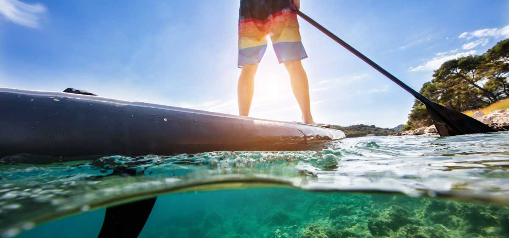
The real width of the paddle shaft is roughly 0.04 metres.
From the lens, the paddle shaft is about 1.68 metres away.
